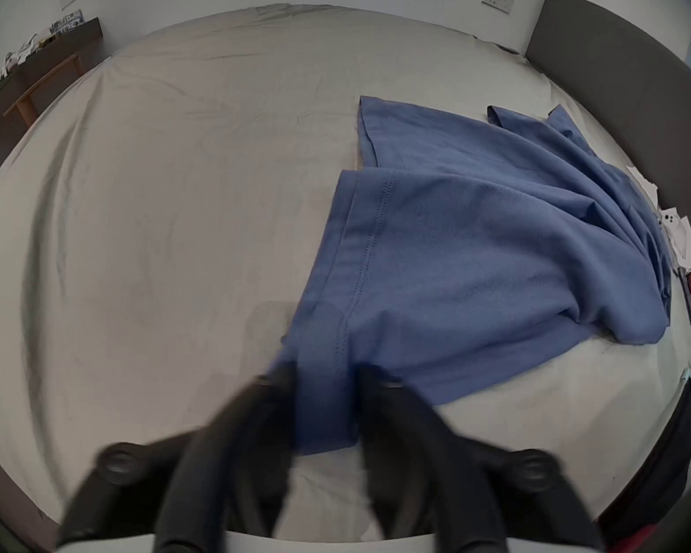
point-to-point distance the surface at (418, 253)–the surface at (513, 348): 4in
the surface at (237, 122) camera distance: 8in
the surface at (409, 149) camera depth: 8in
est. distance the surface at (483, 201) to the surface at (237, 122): 9in
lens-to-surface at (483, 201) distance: 7in
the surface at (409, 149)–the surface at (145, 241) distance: 9in
